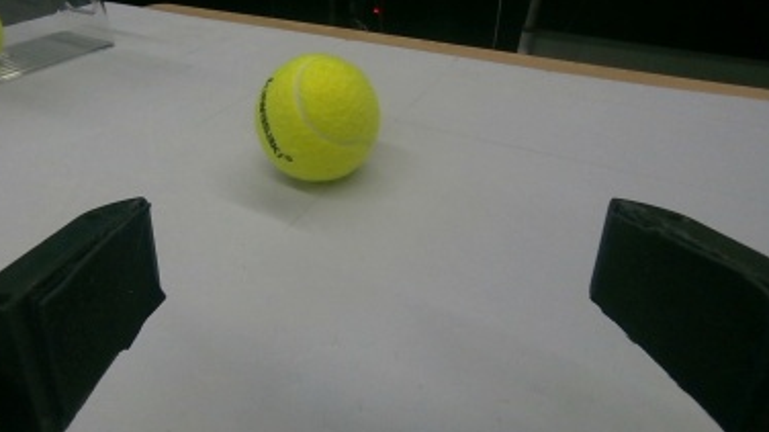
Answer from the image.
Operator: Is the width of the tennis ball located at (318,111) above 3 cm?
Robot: yes
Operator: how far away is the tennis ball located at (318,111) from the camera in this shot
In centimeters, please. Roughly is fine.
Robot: 21
